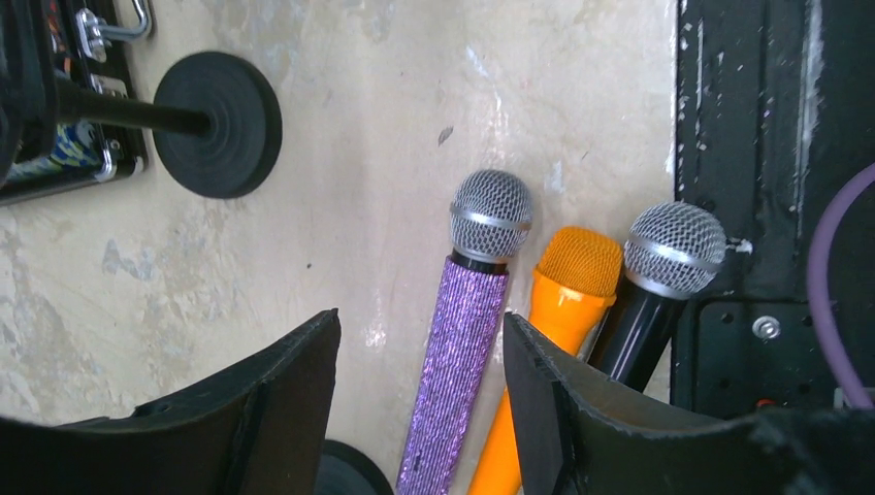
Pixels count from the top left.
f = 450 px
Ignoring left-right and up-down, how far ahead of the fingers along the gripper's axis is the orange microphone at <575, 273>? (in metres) I'd say 0.072 m.
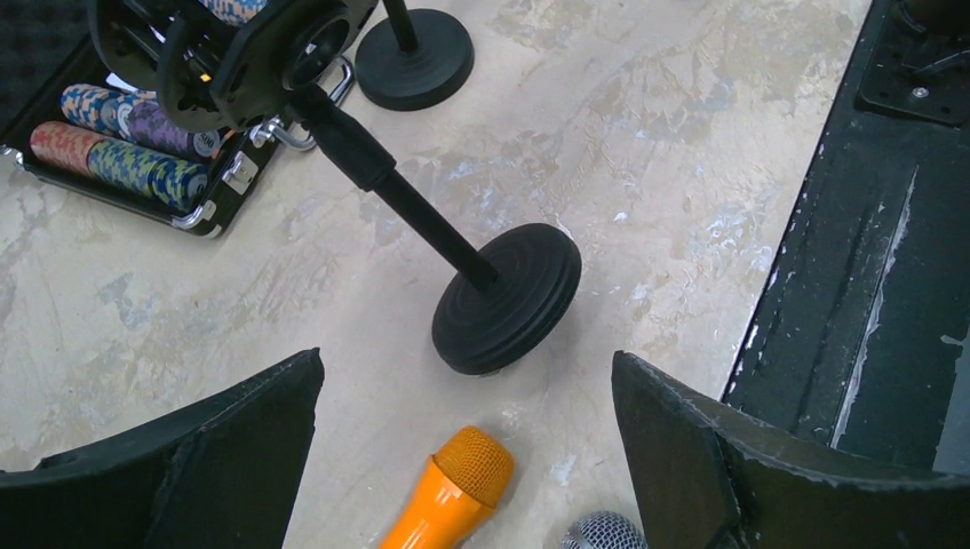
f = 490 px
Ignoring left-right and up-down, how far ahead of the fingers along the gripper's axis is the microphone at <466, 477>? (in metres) I'd say 0.018 m.
